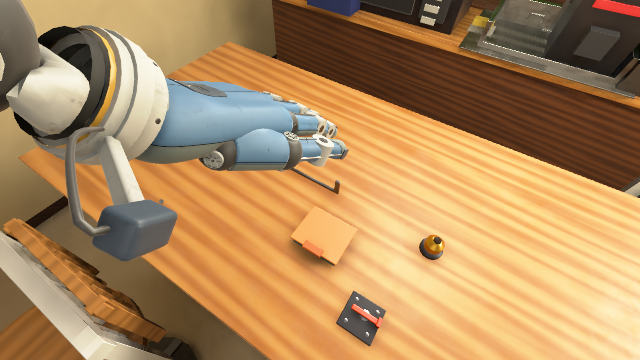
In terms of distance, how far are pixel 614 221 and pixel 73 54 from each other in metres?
1.16

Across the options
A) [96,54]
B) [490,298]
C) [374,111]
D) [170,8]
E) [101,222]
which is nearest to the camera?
[101,222]

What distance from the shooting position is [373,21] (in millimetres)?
1531

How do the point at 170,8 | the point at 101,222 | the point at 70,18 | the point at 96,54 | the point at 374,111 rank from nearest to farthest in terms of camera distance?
the point at 101,222, the point at 96,54, the point at 374,111, the point at 70,18, the point at 170,8

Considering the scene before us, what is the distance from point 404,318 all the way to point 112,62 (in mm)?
650

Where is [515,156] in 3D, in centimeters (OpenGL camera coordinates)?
(63.8, 7.7, -92.4)

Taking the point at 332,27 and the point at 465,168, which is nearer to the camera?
the point at 465,168

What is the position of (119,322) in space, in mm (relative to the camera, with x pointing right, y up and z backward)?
(-463, -329, -655)

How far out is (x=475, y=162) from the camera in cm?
90.2

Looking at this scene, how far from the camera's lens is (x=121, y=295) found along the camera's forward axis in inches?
35.35

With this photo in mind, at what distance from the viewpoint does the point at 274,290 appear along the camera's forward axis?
2.087ft

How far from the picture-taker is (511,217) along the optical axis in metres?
0.78

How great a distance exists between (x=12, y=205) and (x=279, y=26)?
6.286 ft

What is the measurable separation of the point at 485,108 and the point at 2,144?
2545mm

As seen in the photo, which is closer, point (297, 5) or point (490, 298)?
point (490, 298)

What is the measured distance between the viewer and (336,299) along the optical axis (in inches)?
24.74

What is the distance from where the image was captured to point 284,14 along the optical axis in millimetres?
1839

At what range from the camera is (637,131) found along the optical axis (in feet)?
4.12

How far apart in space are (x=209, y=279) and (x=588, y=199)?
106.3 centimetres

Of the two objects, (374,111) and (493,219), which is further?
(374,111)

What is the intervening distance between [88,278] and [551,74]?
184.3cm

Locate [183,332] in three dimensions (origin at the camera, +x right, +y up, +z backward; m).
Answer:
(-0.691, -0.772, -1.434)

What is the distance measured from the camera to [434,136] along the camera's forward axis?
97.1cm
